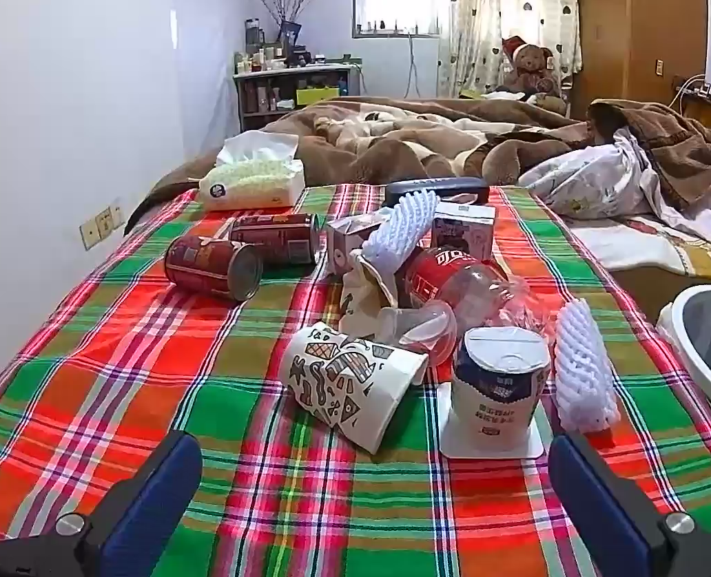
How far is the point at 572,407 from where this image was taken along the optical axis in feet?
0.703

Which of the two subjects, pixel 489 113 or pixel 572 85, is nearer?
pixel 489 113

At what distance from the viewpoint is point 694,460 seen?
0.602 ft

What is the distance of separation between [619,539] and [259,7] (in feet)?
10.021

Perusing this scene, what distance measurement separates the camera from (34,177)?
0.965 meters

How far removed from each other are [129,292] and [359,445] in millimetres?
294

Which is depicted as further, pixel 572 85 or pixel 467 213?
pixel 572 85

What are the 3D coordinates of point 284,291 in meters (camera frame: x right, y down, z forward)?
(-0.063, 0.003, 0.375)

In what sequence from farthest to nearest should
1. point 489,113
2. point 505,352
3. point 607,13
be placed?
point 607,13, point 489,113, point 505,352

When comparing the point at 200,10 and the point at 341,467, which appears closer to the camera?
the point at 341,467

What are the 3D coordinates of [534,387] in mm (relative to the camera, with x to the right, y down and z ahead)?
(92, 51, 201)

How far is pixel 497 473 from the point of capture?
8.01 inches

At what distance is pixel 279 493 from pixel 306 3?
2966 mm

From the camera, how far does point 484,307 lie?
0.903 ft

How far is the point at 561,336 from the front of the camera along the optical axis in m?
0.271

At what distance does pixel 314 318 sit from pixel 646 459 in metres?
0.265

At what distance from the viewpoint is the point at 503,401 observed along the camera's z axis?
200mm

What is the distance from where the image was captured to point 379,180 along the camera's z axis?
2.442ft

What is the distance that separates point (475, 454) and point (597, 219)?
78.7 cm

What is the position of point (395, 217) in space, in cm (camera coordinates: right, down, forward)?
(3.2, -5.8, 34.0)

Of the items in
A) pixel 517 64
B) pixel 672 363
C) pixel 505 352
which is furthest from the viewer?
pixel 517 64

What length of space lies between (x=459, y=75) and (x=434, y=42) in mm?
293

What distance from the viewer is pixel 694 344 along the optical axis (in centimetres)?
36.1
